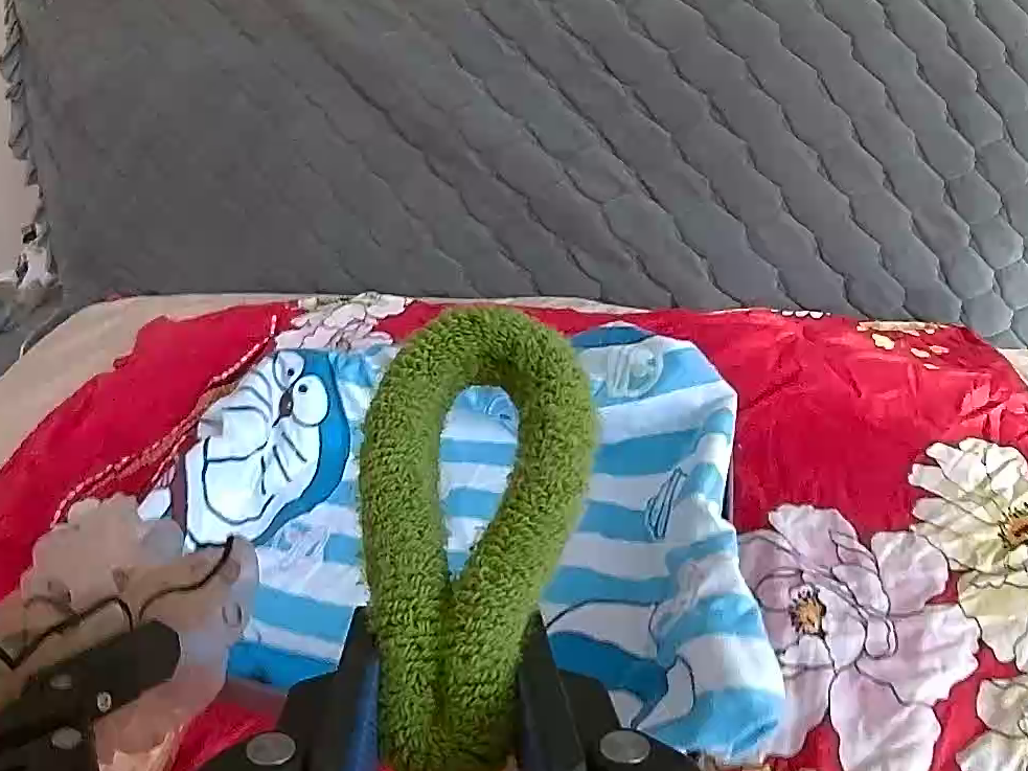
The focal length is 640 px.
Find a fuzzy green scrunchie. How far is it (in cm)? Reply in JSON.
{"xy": [447, 636], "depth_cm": 10.1}
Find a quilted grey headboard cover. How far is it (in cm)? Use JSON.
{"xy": [603, 27], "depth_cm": 44.7}
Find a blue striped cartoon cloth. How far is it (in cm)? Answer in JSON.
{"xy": [273, 480], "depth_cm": 39.7}
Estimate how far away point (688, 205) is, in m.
0.51
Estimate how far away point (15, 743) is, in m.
0.11
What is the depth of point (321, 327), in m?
0.53
